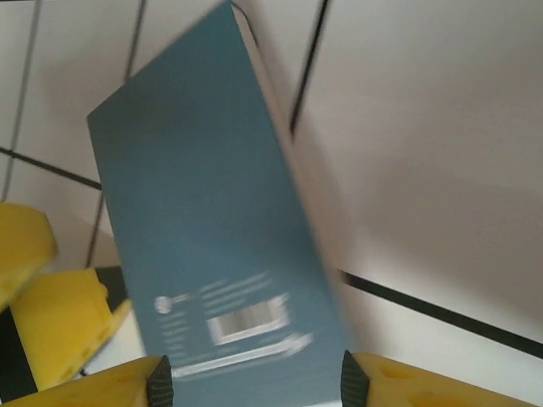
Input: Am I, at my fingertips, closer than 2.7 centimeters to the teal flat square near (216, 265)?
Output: no
